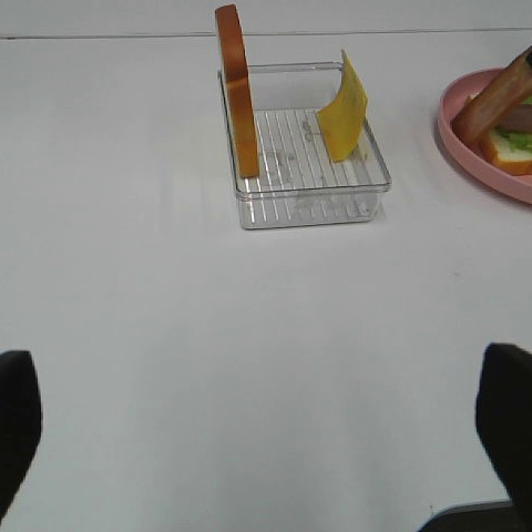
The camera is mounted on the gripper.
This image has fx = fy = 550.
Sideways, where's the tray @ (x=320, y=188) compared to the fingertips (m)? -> right 0.056 m
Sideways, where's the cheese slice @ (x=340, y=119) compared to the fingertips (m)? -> right 0.087 m
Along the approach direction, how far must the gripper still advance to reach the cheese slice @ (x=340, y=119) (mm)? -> 437 mm
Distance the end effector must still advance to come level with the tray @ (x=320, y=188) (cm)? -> 32.9 cm
